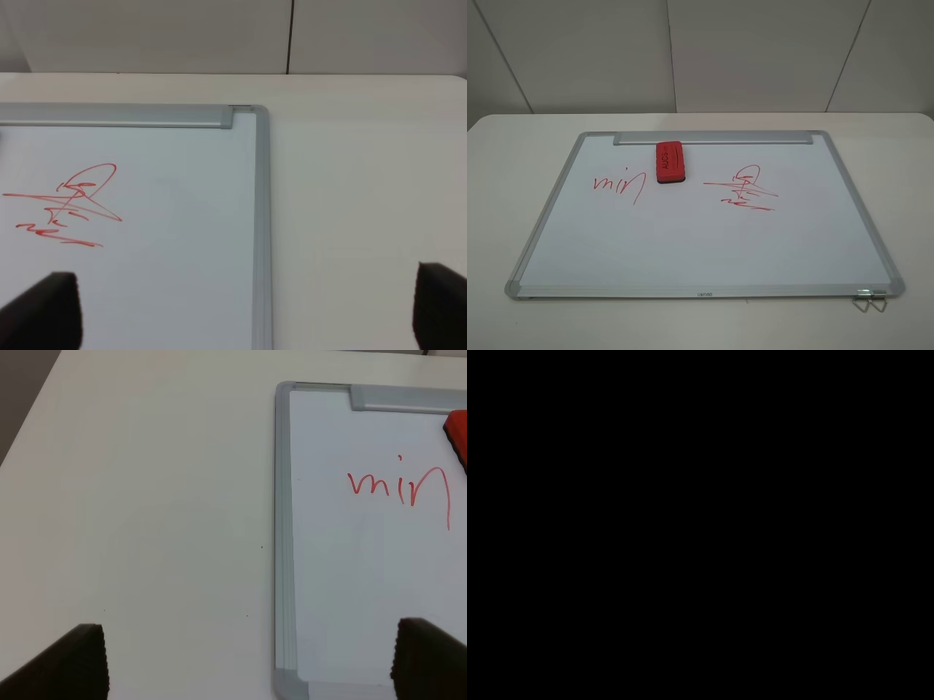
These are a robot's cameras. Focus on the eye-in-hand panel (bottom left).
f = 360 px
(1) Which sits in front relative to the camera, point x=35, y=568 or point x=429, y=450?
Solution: point x=35, y=568
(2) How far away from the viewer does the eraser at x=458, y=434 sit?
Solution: 17.6 inches
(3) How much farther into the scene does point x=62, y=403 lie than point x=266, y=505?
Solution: 4.4 inches
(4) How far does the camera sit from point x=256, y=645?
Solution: 12.0 inches
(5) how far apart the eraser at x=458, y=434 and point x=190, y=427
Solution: 13.3 inches
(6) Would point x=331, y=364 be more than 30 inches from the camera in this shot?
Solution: no
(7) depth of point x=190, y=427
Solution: 18.9 inches
